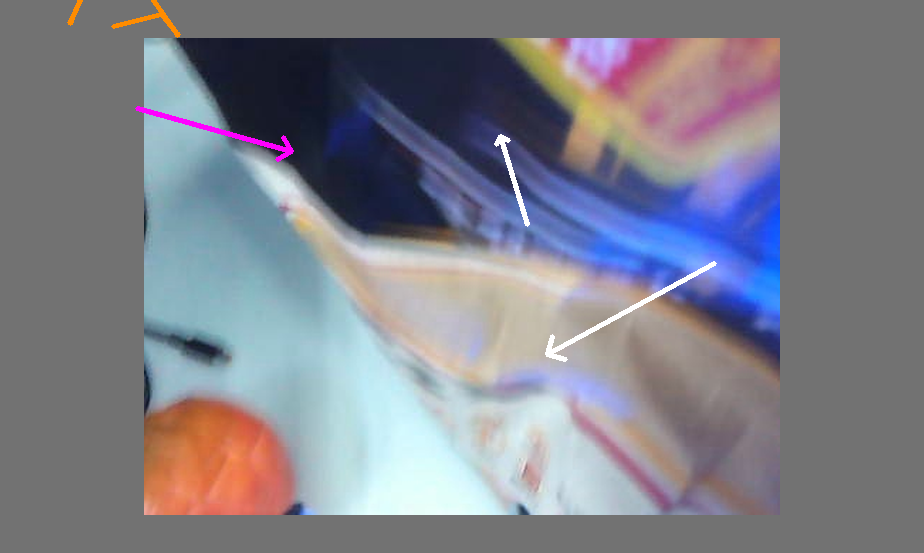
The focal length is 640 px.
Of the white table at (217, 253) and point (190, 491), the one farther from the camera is the white table at (217, 253).
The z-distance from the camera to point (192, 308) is 35.0 centimetres.
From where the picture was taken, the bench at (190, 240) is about 37.2 centimetres away.
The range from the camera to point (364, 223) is 19.4 centimetres.
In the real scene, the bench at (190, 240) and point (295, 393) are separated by 11.7 centimetres, point to point.
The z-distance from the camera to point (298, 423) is 31.7 centimetres.
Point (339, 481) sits 30.3 centimetres from the camera.
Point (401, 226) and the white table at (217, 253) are 21.6 centimetres apart.
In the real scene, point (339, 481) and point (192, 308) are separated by 12.6 centimetres, point to point.
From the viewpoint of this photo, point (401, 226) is 18.8 centimetres away.
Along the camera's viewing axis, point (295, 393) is 32.5 centimetres out.
